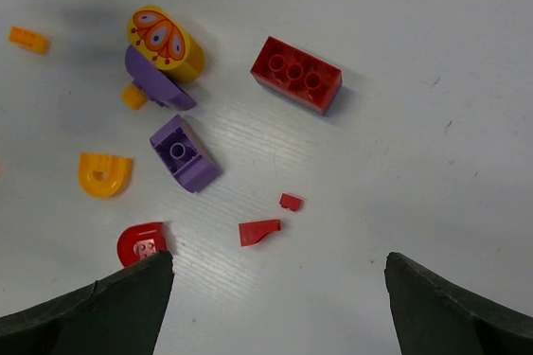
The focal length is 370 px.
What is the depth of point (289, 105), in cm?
31.3
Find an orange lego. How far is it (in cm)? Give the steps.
Location: (29, 40)
Endpoints: (9, 33), (47, 46)
Span in the image = √((47 - 9)² + (46 - 33)²) = 40 px
Actual span ≈ 3.7 cm
Distance = focal length · actual span / span in the image = 370 · 3.7 / 40 = 34.2 cm
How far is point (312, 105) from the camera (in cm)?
28.4
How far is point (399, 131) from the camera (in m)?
0.297
